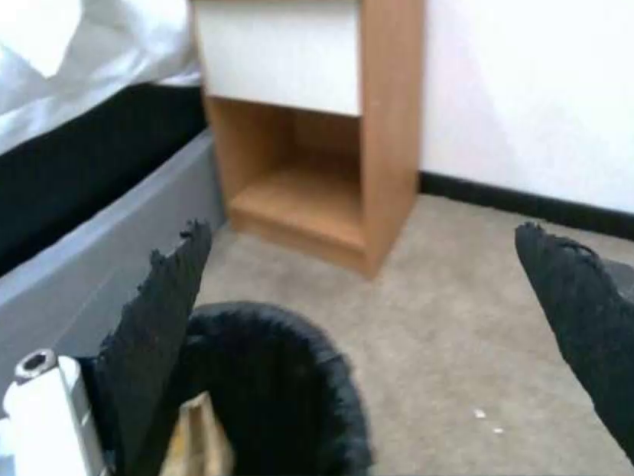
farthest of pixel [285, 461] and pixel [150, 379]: pixel [285, 461]
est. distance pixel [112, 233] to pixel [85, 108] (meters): 0.17
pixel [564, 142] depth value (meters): 0.78
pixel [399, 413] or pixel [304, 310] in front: pixel [399, 413]
